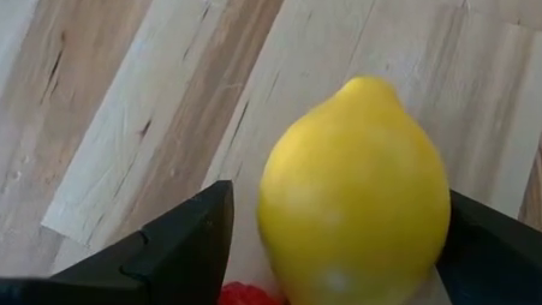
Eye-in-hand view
Question: does the camera sit more than 5 cm from point (x=314, y=246)
Answer: Yes

Question: Quick one: depth of point (x=17, y=113), in centimetres?
Answer: 13.5

Question: How far is point (x=160, y=198) from the yellow lemon near (x=351, y=207), in centimetres?
Answer: 6.7

